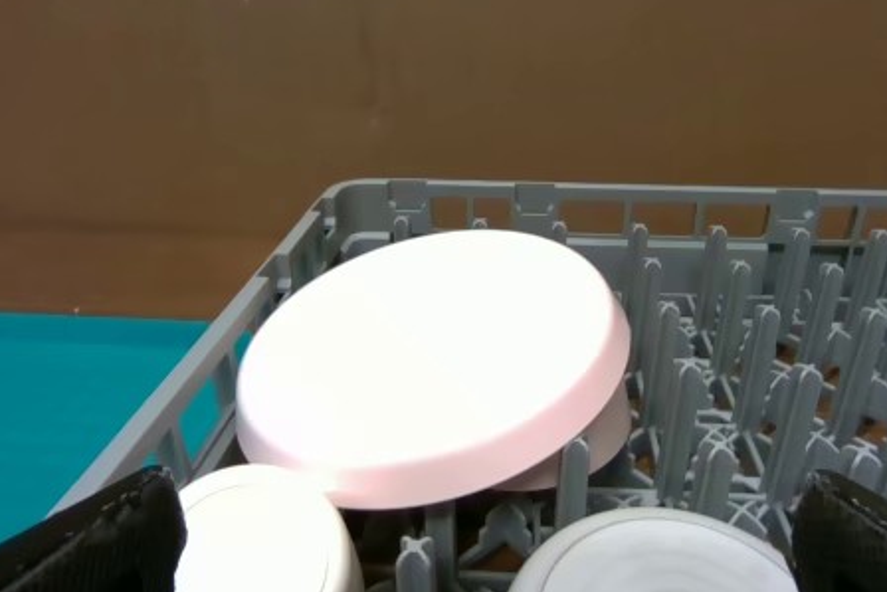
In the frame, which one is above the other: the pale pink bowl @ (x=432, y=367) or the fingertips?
the pale pink bowl @ (x=432, y=367)
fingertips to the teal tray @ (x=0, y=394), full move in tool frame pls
left by 31.1 cm, then down by 17.2 cm, then forward by 26.2 cm
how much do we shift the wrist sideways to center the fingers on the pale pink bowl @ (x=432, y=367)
left by 2.3 cm
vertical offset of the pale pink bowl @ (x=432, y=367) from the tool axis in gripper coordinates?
down by 8.1 cm
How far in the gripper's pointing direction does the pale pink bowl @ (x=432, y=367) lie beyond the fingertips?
15.8 cm
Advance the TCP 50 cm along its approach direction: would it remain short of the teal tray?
no
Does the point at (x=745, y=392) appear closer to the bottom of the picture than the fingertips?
no
